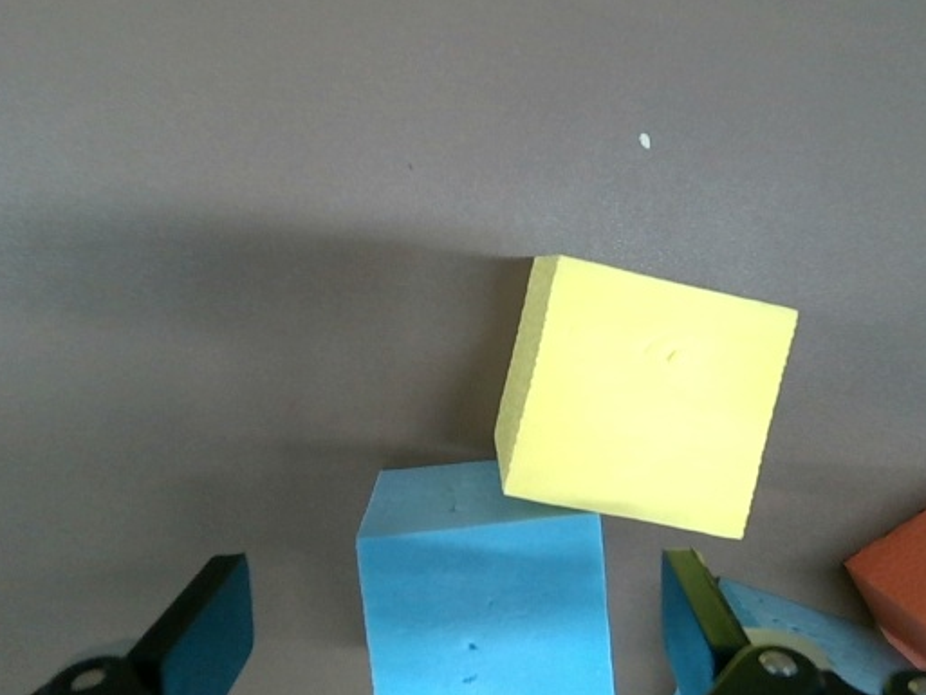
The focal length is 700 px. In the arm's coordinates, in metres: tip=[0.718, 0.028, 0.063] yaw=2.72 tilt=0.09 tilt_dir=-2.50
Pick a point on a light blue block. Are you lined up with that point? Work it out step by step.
Light blue block: at (484, 582)
Going straight down, the gripper lands at: (456, 551)
Error right in the image: about 0.006 m
Error up in the image: about -0.008 m
Image right, in the arm's axes = (cos(yaw), sin(yaw)) = (cos(2.72), sin(2.72)) = (-0.912, 0.409)
Image up, in the arm's axes = (-sin(yaw), cos(yaw)) = (-0.409, -0.912)
Move = error right * image right + error up * image up = 0.006 * (-0.912, 0.409) + (-0.008) * (-0.409, -0.912) = (-0.002, 0.010) m
Target = tip + move = (0.718, 0.028) + (-0.002, 0.010) = (0.716, 0.038) m
Length of the move = sqrt((-0.002)^2 + 0.010^2) = 0.010 m
Lined up (within 0.02 m)? 0.010 < 0.02, so yes
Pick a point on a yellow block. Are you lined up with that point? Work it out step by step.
Yellow block: at (639, 392)
Going straight down, the gripper lands at: (456, 551)
Error right in the image: about 0.044 m
Error up in the image: about 0.039 m
Image right, in the arm's axes = (cos(yaw), sin(yaw)) = (cos(2.72), sin(2.72)) = (-0.912, 0.409)
Image up, in the arm's axes = (-sin(yaw), cos(yaw)) = (-0.409, -0.912)
Move = error right * image right + error up * image up = 0.044 * (-0.912, 0.409) + 0.039 * (-0.409, -0.912) = (-0.056, -0.018) m
Target = tip + move = (0.718, 0.028) + (-0.056, -0.018) = (0.662, 0.010) m
Length of the move = sqrt((-0.056)^2 + (-0.018)^2) = 0.059 m
Lined up (within 0.02 m)? 0.059 >= 0.02, so no
